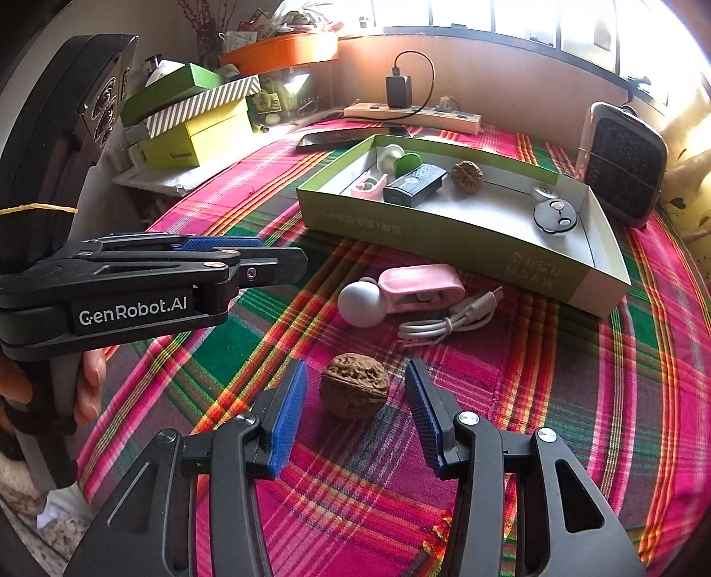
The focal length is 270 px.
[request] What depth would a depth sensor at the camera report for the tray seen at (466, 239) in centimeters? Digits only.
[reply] 15.1
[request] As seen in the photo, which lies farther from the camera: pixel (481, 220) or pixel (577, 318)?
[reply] pixel (481, 220)
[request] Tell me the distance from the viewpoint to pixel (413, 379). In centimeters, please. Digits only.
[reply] 10.2
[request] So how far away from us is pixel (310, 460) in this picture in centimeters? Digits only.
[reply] 10.6
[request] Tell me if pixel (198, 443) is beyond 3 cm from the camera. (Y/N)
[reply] Y
